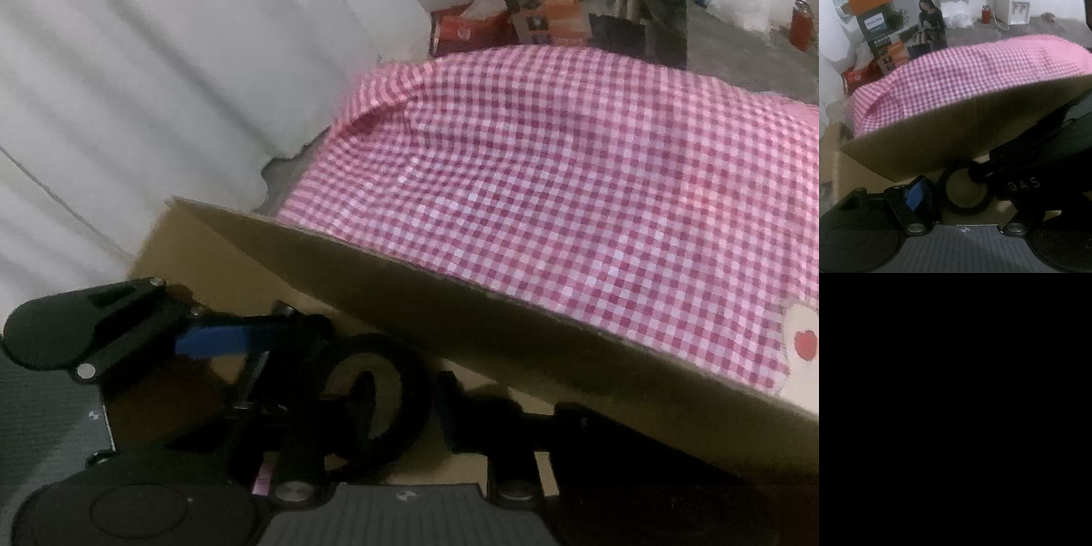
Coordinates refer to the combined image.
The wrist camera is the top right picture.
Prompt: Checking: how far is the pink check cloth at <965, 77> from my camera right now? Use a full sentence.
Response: The camera sees the pink check cloth at <965, 77> at a depth of 281 millimetres.

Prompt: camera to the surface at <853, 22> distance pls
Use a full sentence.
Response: The camera is separated from the surface at <853, 22> by 962 millimetres.

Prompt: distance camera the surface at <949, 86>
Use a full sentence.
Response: From where the picture was taken, the surface at <949, 86> is about 280 millimetres away.

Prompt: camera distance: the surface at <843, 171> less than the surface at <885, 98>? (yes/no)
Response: Yes.

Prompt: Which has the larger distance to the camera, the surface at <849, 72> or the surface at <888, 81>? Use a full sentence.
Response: Of the surface at <849, 72> and the surface at <888, 81>, the one sitting further away is the surface at <849, 72>.

